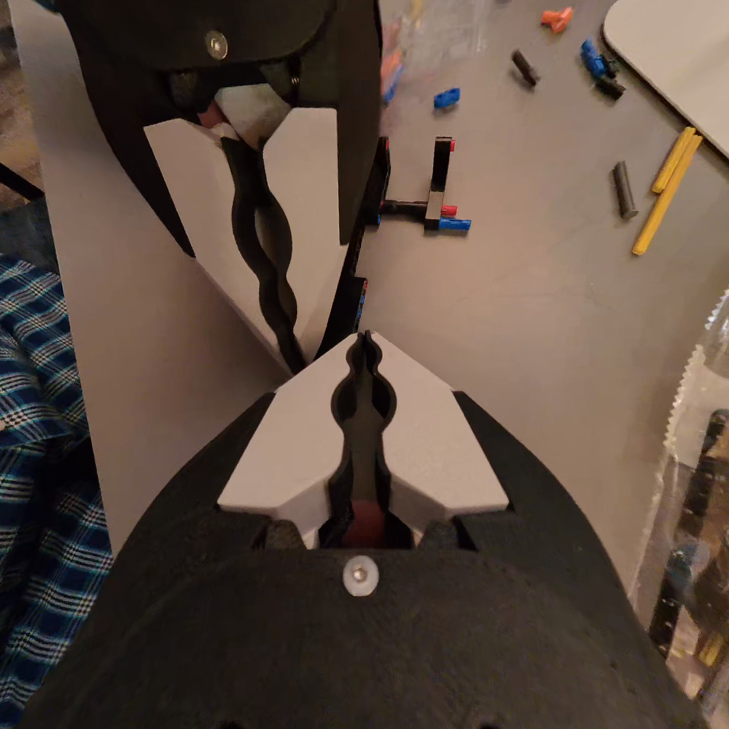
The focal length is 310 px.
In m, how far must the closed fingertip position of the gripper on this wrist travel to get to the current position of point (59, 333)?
0.24

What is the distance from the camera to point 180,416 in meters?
0.16

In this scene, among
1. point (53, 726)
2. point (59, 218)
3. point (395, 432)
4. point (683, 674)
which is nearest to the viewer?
point (53, 726)

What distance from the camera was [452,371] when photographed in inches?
5.81

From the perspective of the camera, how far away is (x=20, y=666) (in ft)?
0.52

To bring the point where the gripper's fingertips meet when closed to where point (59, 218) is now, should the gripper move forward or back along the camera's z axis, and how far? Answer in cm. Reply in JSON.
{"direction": "forward", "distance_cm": 6.0}

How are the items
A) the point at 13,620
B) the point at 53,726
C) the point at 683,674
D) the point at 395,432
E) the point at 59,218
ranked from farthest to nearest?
the point at 59,218, the point at 13,620, the point at 683,674, the point at 395,432, the point at 53,726

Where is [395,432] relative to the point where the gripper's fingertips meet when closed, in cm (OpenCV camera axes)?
(0.8, 3.3, -7.1)

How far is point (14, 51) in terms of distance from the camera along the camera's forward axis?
1.53 m

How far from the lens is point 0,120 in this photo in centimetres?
140.3

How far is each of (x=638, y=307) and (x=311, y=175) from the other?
0.15 m

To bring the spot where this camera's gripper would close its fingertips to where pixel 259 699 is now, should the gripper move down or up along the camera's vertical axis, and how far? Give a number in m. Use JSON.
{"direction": "down", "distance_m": 0.056}

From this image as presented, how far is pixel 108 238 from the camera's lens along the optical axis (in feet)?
0.66

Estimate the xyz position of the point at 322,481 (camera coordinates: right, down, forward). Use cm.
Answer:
(-0.9, 2.6, 6.8)

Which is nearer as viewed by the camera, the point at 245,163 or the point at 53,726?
the point at 53,726

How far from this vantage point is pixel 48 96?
0.25 m

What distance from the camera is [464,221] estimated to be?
0.522ft

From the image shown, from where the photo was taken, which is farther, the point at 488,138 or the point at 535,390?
the point at 488,138

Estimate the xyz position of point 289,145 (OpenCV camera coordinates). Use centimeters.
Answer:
(-2.4, -7.1, 9.9)

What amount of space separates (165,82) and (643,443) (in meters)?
0.22

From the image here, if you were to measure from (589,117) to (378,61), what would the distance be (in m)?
0.15

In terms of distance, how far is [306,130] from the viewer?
97 millimetres

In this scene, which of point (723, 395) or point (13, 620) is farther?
point (13, 620)

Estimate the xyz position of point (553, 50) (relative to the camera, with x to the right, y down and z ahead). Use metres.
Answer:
(0.113, -0.188, 0.183)

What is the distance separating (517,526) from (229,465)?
0.06 metres

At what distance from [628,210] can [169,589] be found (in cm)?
21.7

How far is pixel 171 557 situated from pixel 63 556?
0.20m
